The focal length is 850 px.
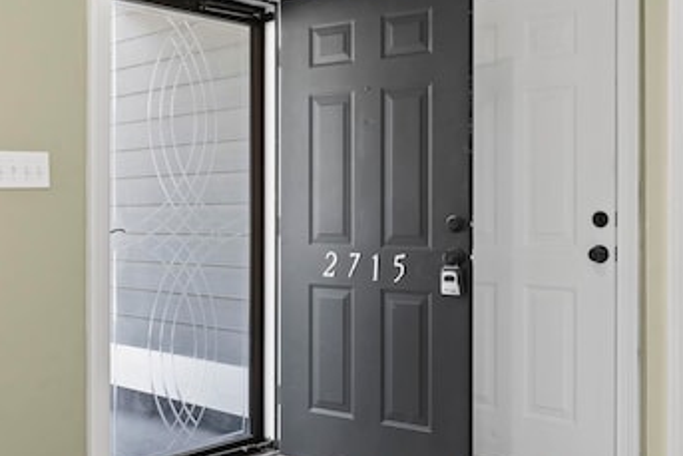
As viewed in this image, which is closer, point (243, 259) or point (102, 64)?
point (102, 64)

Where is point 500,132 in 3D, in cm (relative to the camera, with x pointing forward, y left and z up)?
(366, -68, 41)

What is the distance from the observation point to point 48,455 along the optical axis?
2.95 meters

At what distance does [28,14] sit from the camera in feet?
9.41

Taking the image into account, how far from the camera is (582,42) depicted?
3426 millimetres

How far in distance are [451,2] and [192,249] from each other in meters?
1.48

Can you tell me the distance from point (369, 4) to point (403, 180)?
2.43 feet

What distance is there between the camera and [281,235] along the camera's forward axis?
12.4ft

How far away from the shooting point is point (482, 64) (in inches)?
146

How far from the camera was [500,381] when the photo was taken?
146 inches

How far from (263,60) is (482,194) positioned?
1.17 meters

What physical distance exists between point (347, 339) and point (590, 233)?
1.08m

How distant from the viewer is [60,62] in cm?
296

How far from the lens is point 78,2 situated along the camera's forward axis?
3004 millimetres

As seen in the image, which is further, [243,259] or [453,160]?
[243,259]

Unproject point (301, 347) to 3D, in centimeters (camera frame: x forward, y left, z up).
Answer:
(370, 17, -52)

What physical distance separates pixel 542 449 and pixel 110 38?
2.39 m

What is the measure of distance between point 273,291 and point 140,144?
911 mm

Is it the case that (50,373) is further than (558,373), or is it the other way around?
(558,373)

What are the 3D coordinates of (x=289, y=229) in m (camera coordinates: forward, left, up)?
(3.73, 0.23, -0.01)

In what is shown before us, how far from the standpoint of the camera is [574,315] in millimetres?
3498
